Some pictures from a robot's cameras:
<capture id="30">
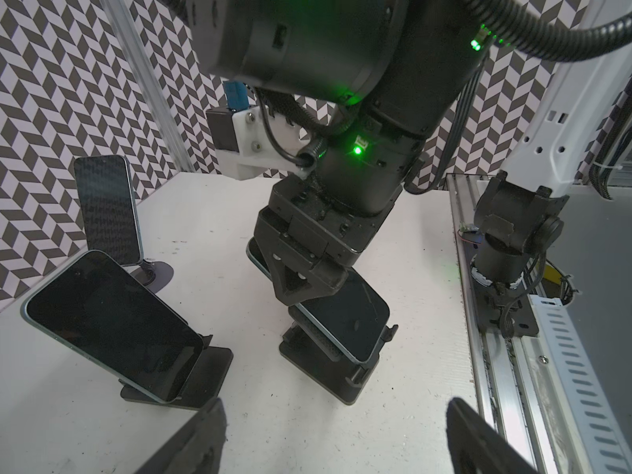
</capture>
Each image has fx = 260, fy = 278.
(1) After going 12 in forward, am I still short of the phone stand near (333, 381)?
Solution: No.
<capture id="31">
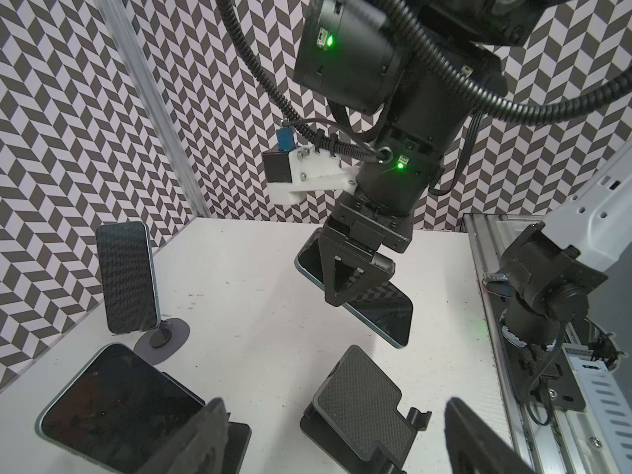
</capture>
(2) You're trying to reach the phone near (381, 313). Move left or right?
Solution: Right.
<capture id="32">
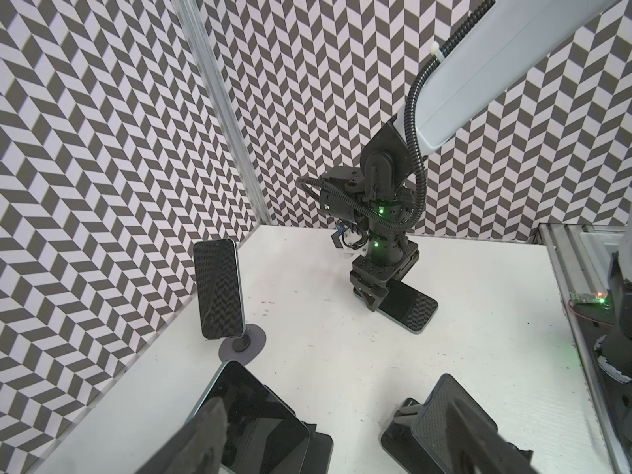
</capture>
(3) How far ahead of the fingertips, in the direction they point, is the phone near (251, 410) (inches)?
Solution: 4.4 in.
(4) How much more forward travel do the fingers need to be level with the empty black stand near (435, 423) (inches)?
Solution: 3.6 in.
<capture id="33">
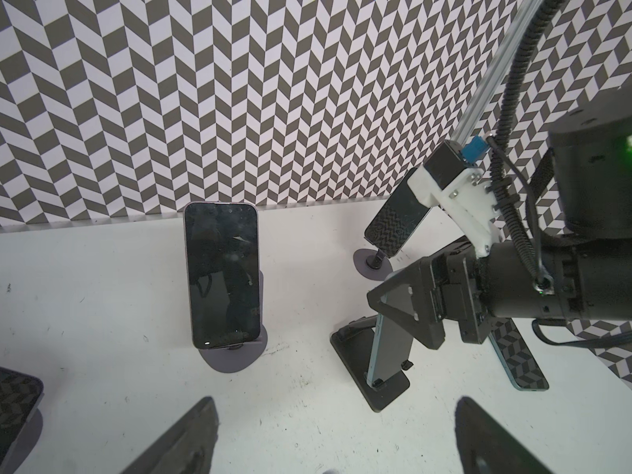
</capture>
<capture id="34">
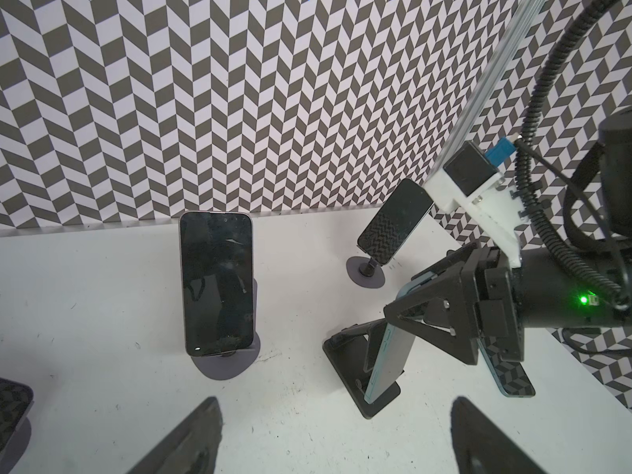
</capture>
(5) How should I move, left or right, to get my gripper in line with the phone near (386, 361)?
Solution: Right.
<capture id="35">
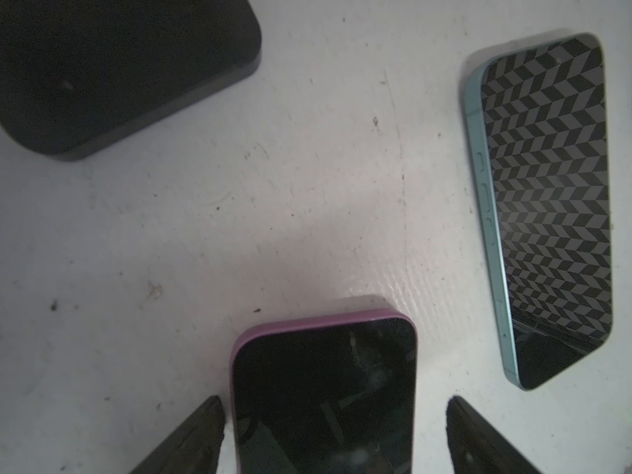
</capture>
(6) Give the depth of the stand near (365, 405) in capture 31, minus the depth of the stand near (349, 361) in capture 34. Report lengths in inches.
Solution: -5.8 in.
